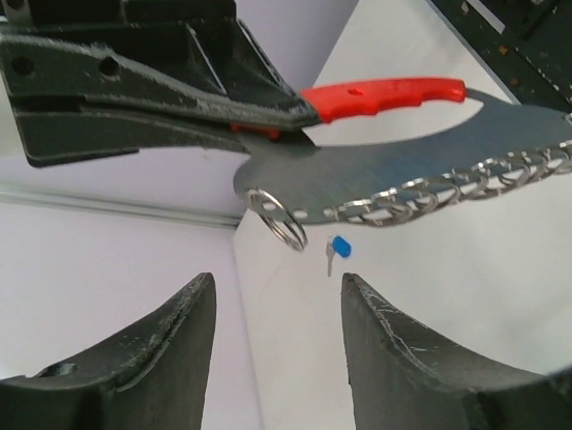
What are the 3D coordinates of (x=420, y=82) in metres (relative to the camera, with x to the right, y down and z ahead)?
(0.062, -0.061, 0.206)

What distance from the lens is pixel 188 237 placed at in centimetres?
108.0

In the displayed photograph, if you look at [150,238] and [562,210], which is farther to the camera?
[150,238]

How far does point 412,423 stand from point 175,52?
180 mm

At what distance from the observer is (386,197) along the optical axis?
0.134m

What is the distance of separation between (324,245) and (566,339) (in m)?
0.406

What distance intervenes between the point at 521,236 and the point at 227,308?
0.728 metres

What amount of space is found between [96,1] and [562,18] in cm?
40.6

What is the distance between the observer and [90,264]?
923mm

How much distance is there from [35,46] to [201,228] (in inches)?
37.98

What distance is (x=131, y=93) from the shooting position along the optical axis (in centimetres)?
17.3

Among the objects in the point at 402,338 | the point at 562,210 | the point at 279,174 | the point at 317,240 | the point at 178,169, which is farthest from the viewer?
the point at 178,169

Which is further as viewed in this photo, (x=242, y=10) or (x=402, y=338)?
(x=242, y=10)

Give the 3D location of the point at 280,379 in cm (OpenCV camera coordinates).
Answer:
(-1.0, 30.3, 80.8)

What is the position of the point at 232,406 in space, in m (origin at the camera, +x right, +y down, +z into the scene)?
(-0.105, 0.373, 0.850)

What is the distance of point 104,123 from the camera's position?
18.3 centimetres

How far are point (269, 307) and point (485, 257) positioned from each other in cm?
51.7

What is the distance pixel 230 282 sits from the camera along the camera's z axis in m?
1.045

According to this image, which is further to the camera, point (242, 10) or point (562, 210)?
point (242, 10)

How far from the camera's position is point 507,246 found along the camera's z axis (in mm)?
433

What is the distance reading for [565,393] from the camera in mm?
36

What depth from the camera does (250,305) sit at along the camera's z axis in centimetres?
97.6

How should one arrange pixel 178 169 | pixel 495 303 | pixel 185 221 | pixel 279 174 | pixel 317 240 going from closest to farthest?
pixel 279 174, pixel 495 303, pixel 317 240, pixel 178 169, pixel 185 221
